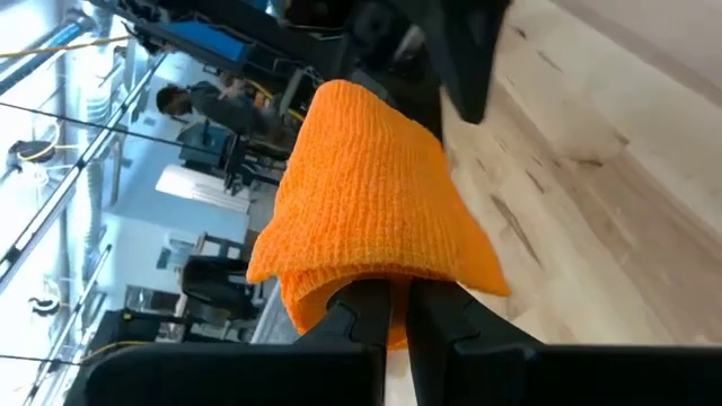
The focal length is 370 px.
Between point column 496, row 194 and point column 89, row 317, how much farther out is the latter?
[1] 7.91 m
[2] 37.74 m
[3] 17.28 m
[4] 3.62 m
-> [4]
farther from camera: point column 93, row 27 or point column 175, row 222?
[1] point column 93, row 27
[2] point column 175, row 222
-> [2]
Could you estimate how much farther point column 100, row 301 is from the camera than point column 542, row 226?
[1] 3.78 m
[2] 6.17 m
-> [1]
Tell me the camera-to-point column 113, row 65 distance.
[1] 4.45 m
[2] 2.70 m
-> [1]
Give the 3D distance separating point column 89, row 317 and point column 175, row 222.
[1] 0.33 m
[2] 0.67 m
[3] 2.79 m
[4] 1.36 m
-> [4]
